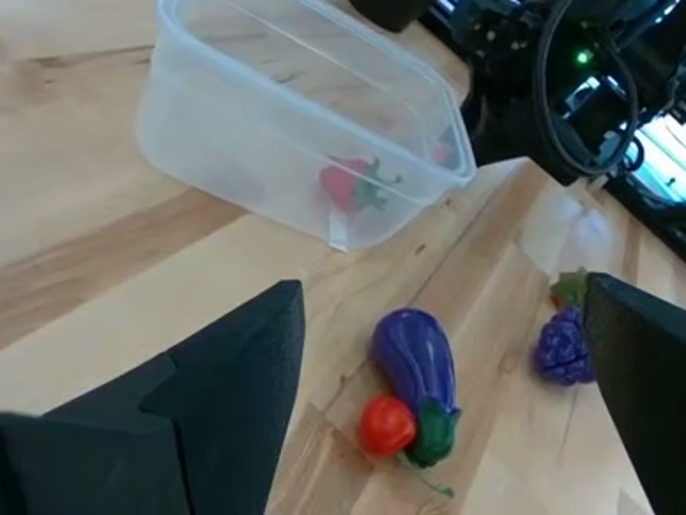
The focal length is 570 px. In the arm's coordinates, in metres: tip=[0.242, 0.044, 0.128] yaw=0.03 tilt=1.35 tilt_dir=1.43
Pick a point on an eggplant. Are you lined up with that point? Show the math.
Eggplant: pixel (411, 353)
Spot straight below the gripper: below the image
Gap right in the image ≈ 0.083 m
Gap up in the image ≈ 0.104 m
Image right, in the arm's axes = (cos(yaw), sin(yaw)) = (cos(0.03), sin(0.03)) = (1.000, 0.030)
Image up, in the arm's axes = (-sin(yaw), cos(yaw)) = (-0.030, 1.000)
Move = gap right × image right + gap up × image up = 0.083 × (1.000, 0.030) + 0.104 × (-0.030, 1.000) = (0.080, 0.106) m
Target = tip + move = (0.242, 0.044) + (0.080, 0.106) = (0.322, 0.150) m
Distance to move = √(0.080² + 0.106²) = 0.133 m
Lined up (within 0.02 m)? 0.133 ≥ 0.02, so no
